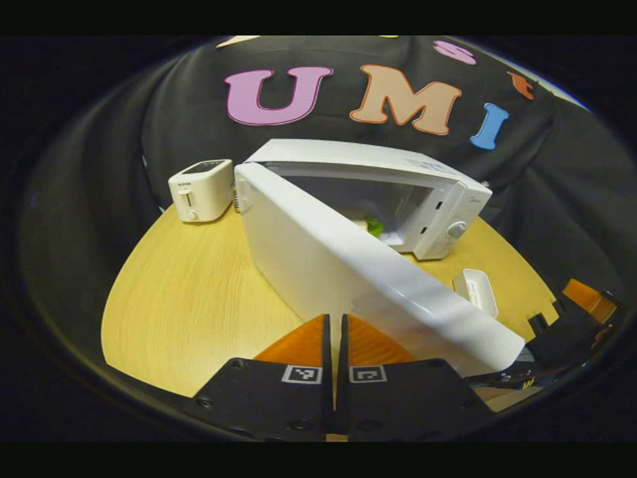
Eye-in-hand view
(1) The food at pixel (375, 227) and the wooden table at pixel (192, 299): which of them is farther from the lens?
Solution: The farther one is the food.
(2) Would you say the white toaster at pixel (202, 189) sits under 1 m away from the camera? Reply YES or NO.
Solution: YES
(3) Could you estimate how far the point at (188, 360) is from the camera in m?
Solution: The depth is 0.228 m.
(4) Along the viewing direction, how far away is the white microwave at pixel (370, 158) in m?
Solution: The white microwave at pixel (370, 158) sits about 0.311 m away.
